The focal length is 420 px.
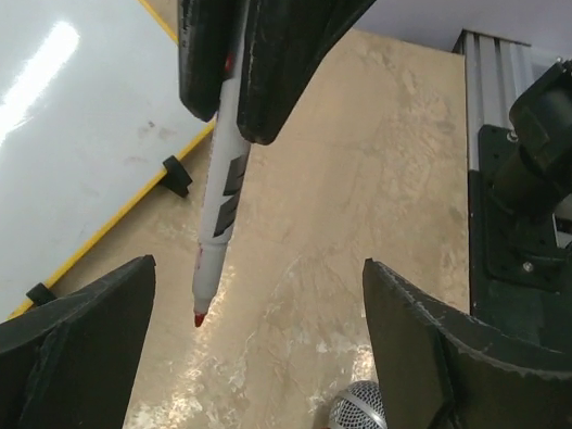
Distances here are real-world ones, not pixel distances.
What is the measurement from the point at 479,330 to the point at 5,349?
0.285 feet

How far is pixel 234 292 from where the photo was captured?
36.3cm

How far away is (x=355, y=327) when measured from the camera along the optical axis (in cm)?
36.0

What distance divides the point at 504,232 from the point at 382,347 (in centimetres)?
34.9

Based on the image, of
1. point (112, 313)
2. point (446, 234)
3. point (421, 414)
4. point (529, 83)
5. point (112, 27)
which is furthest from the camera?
point (529, 83)

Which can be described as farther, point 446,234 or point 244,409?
point 446,234

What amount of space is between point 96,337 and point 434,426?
78 mm

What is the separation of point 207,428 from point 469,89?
19.36 inches

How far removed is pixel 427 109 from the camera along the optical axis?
0.518 m

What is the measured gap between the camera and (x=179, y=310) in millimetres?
349

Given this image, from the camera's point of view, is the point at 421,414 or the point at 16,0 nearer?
the point at 421,414

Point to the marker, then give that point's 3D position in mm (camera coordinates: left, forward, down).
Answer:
(218,207), at (18, 112, -2)

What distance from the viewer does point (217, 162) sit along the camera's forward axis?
0.106m

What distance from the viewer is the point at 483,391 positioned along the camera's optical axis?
6.8cm

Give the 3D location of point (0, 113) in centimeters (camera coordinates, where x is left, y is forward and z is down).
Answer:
(22.0, 31.8, -7.8)

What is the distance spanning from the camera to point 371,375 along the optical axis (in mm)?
340

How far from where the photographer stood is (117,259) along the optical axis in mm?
366

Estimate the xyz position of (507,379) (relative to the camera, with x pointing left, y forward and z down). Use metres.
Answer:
(-0.032, 0.062, 0.024)
